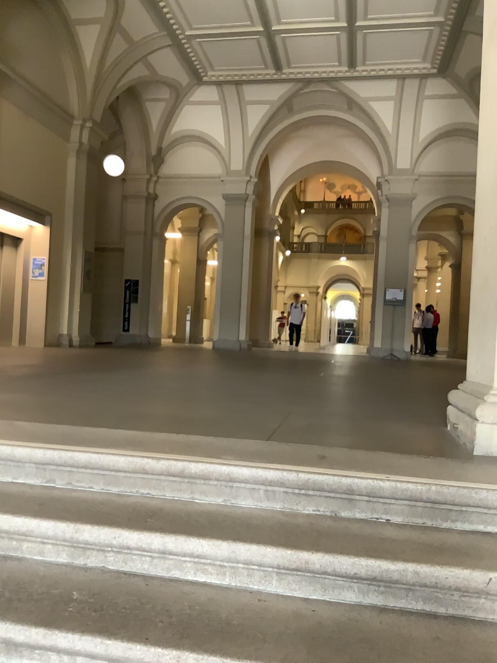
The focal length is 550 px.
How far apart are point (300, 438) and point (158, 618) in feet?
3.76

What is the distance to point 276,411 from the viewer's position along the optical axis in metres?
3.16

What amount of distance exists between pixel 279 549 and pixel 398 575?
13.2 inches

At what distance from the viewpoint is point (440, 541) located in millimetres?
1646

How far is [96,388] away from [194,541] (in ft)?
7.71

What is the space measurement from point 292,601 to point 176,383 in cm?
283

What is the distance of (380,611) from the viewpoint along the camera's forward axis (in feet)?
5.09

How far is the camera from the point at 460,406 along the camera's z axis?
2748mm

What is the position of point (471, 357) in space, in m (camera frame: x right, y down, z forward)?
(1.08, 0.16, 2.67)

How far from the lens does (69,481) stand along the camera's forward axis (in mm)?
2037

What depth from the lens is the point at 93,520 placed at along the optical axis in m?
1.72

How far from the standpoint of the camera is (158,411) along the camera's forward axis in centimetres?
296

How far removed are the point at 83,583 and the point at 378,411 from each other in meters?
2.11

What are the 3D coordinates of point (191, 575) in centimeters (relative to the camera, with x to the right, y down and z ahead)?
(-17, 75, 165)

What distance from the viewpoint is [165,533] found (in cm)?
167

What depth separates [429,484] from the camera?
185 centimetres

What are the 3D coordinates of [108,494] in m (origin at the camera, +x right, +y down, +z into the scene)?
(-0.48, 0.59, 1.92)

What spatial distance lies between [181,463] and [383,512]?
0.71 m
